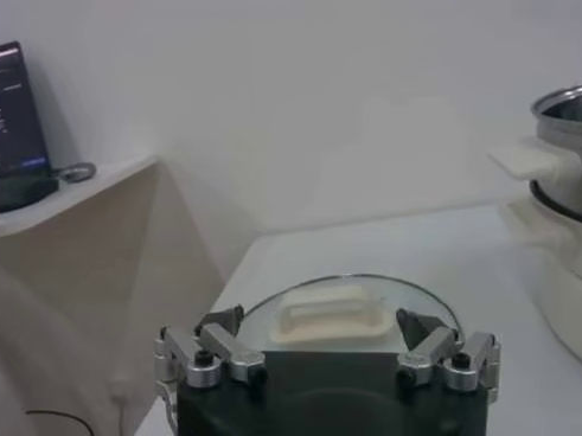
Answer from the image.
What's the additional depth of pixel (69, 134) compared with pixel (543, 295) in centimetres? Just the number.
47.8

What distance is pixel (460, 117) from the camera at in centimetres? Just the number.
66.7

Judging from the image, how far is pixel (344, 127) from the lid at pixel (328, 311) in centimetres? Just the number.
39.9

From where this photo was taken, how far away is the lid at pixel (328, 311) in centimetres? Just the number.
42.5

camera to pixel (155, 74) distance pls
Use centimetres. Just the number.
76.4

